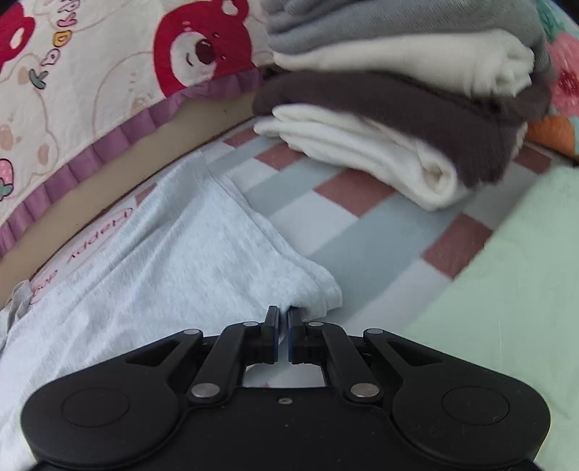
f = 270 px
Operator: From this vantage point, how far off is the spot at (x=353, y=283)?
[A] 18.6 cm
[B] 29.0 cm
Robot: [A] 18.6 cm
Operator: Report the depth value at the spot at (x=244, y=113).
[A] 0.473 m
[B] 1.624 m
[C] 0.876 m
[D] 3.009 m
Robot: [A] 0.473 m
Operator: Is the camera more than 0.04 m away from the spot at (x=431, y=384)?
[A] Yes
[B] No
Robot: [A] Yes
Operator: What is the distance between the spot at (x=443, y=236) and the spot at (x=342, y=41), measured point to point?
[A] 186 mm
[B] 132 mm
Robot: [A] 186 mm
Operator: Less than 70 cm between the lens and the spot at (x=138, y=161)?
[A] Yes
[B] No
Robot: [A] Yes
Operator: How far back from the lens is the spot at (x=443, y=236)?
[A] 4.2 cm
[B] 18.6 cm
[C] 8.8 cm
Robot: [B] 18.6 cm
